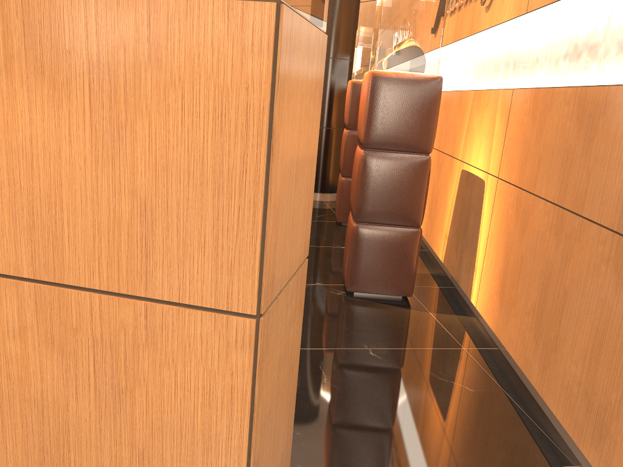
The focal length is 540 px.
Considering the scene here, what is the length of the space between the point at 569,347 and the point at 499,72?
1.89 metres

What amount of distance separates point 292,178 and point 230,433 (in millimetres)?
492

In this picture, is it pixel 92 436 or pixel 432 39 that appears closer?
pixel 92 436

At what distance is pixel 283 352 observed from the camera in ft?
3.85

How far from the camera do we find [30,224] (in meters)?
0.99

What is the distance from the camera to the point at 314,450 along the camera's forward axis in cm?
207

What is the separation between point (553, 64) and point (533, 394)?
1.59 m

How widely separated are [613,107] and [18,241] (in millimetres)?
2015

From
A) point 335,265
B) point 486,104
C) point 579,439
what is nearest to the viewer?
point 579,439

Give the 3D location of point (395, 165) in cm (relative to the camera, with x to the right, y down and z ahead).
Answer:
(54, -44, 346)

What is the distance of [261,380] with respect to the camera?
1004 mm

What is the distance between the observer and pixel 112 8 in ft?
2.83

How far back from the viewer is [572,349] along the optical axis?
85.2 inches

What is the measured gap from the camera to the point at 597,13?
221 cm

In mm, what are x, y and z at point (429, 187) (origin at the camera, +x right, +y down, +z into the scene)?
(1105, -429, 5038)

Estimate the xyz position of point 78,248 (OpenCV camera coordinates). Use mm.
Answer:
(-423, 27, 977)

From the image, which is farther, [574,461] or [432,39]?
[432,39]

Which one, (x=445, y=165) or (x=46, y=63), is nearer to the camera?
(x=46, y=63)

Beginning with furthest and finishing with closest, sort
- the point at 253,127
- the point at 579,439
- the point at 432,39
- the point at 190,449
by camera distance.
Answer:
the point at 432,39 → the point at 579,439 → the point at 190,449 → the point at 253,127

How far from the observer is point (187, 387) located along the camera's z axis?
1.00 meters

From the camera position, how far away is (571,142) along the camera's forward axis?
2.32 m

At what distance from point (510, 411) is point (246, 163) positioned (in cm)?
209

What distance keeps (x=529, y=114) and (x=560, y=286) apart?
99 centimetres
